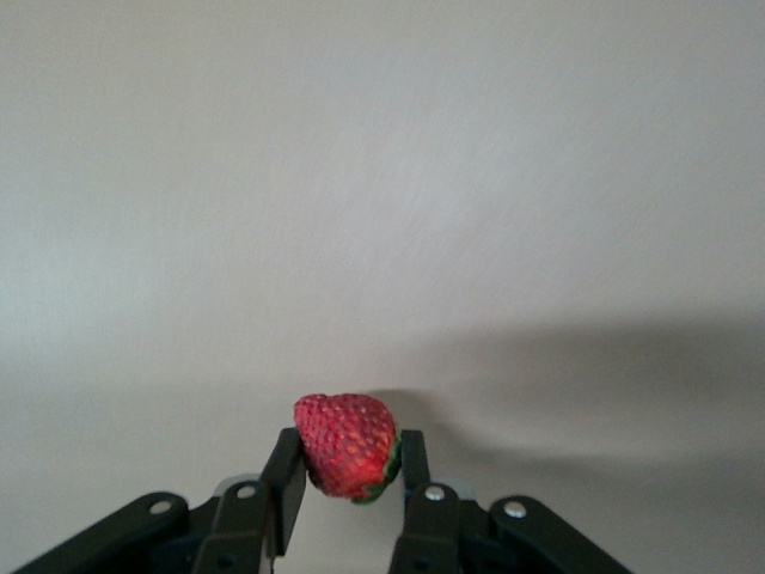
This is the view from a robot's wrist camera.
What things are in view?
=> A strawberry, two black gripper fingers and a plain grey surface with a shadow on it.
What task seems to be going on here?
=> Gripping a small fruit
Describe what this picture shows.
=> A red strawberry with a bit of green is held between the tips of two black gripper fingers in front of a plain, pale grey surface with a soft shadow on the right.
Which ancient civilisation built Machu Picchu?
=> The Inca
Grasp planning: width of the strawberry at x=348, y=445? I need it in centimeters.
=> About 3.0 centimeters, judging by the image.
